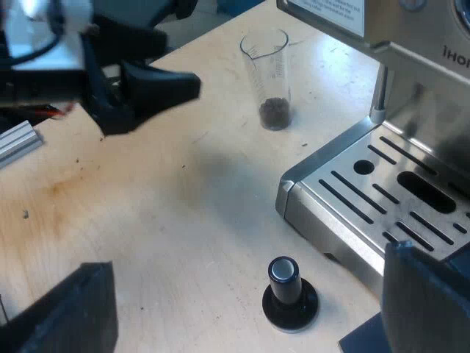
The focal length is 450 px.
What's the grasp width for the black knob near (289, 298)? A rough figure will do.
5 cm
